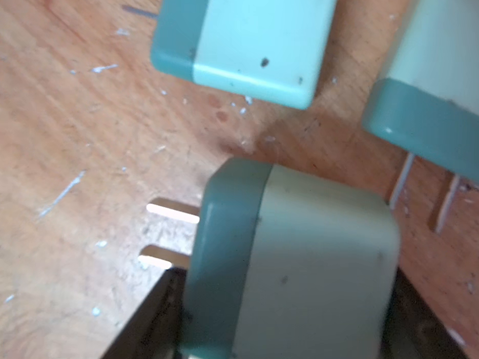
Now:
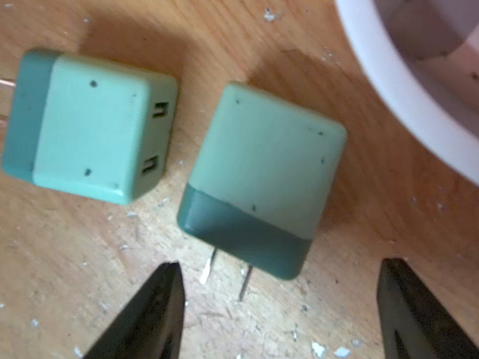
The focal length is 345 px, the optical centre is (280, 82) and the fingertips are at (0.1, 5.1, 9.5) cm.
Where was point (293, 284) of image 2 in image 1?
[472, 226]
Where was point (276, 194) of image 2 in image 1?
out of view
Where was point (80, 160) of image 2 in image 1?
[255, 48]
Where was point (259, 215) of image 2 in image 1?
out of view
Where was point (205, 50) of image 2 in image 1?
out of view
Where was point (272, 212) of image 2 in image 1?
out of view
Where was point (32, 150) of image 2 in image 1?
[194, 34]
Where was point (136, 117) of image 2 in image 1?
out of view
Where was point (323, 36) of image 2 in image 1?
out of view
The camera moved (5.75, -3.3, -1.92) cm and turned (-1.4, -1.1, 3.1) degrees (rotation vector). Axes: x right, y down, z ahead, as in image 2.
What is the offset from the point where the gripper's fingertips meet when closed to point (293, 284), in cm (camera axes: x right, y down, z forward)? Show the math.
In image 1: (472, 226)
Lens distortion: small
Without the rotation = (472, 226) rotated by (1.4, 1.1, -3.1) degrees = (486, 207)
Parallax in x = 486 − 293 = 193 px
Pixels from centre = 486 − 280 = 206 px
Depth = (focal length × move right − pixels from centre × move ahead) / parallax = (345 × 5.75 − 206 × (-1.92)) / 193 = (1983.75 − (-395.52)) / 193 = 2379.27 / 193 = 12.3 cm
Right of the camera ≈ 0.5 cm
Down from the camera ≈ 6.7 cm
Offset = (right, down, depth) − fingertips = (0.5, 6.7, 12.3) − (0.1, 5.1, 9.5) = (0.4, 1.6, 2.8) cm
Between the fingers? no
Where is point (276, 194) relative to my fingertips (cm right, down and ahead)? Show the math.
In image 1: out of view, so can't triangulate
Depth by eye ≈ 10.1 cm
Right of the camera ≈ -0.1 cm
Down from the camera ≈ 3.0 cm
Offset = (right, down, depth) − fingertips = (-0.1, 3.0, 10.1) − (0.1, 5.1, 9.5) = (-0.2, -2.1, 0.6) cm
Between the fingers? maybe
